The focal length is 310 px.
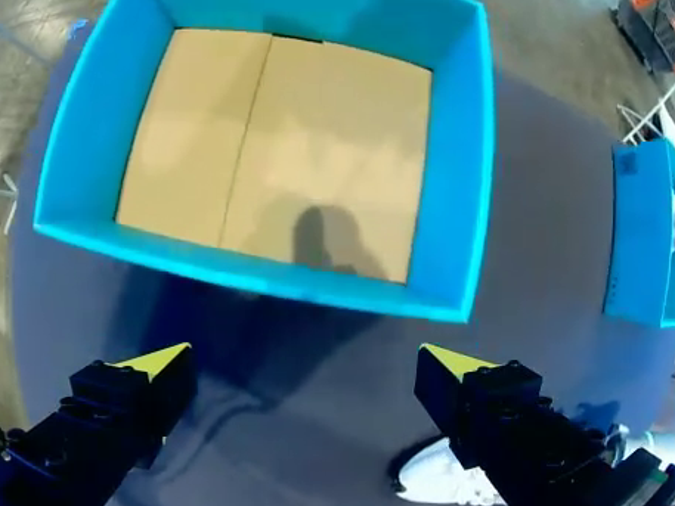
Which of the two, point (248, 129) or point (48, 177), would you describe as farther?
point (248, 129)

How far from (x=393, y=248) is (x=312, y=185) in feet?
0.376

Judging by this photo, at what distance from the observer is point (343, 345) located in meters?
0.352

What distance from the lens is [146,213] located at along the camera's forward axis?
1.037ft

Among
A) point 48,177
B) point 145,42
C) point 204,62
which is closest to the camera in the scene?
point 48,177

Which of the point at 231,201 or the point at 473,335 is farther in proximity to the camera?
the point at 473,335

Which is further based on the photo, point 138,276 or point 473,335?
point 473,335

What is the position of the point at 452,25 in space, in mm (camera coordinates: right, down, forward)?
(129, -233, 248)

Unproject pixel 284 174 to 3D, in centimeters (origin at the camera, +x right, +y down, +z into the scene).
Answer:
(-5.8, -8.6, 33.2)

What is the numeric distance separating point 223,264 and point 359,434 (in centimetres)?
28.9

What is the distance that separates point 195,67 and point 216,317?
1.022ft

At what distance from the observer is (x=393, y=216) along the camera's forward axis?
347 millimetres

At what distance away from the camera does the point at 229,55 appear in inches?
12.38

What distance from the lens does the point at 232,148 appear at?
1.062ft

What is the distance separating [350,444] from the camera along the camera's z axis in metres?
0.360

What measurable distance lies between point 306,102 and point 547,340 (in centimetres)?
47.7

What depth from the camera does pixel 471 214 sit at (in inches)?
8.90

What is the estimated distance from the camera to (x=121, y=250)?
18.8 cm

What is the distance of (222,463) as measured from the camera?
0.343 meters

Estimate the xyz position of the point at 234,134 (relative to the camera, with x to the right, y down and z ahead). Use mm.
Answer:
(-116, -134, 323)

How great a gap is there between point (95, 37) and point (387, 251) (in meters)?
0.387

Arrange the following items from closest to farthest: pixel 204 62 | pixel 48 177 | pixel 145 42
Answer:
pixel 48 177 → pixel 145 42 → pixel 204 62

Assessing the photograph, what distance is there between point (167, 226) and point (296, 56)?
0.844 ft
